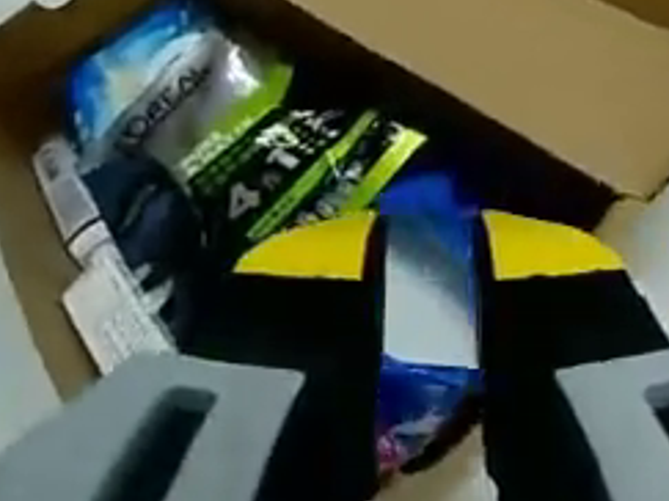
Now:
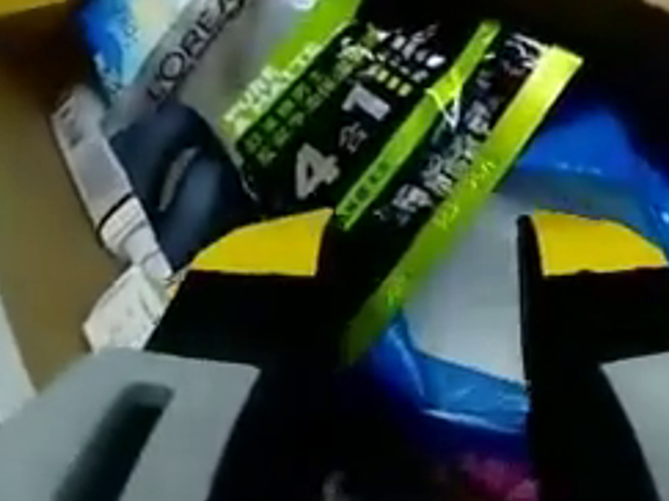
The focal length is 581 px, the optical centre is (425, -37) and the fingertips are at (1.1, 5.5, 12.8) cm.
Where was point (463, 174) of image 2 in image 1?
[341, 205]
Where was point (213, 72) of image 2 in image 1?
[171, 133]
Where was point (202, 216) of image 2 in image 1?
[156, 232]
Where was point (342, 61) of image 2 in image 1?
[269, 132]
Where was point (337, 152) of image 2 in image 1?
[259, 188]
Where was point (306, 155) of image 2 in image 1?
[238, 190]
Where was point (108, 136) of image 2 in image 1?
[81, 174]
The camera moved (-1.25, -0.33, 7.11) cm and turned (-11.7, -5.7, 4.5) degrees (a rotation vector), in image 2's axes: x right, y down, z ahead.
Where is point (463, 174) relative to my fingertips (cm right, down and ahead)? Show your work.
Same point in image 1: (341, 205)
Lens distortion: too large to triangulate
Estimated depth: about 12.2 cm
Right of the camera: about 0.8 cm
Down from the camera: about 4.7 cm
Offset = (right, down, depth) - fingertips = (0.8, 4.7, 12.2) - (1.1, 5.5, 12.8) = (-0.3, -0.8, -0.6) cm
Would closing now pinch that exact spot? yes
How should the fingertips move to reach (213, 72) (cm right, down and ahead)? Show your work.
Same point in image 1: (171, 133)
Lens distortion: too large to triangulate
Estimated depth: about 19.2 cm
Right of the camera: about -7.5 cm
Down from the camera: about 3.9 cm
Offset = (right, down, depth) - fingertips = (-7.5, 3.9, 19.2) - (1.1, 5.5, 12.8) = (-8.6, -1.6, 6.4) cm
Would closing now pinch that exact spot? no
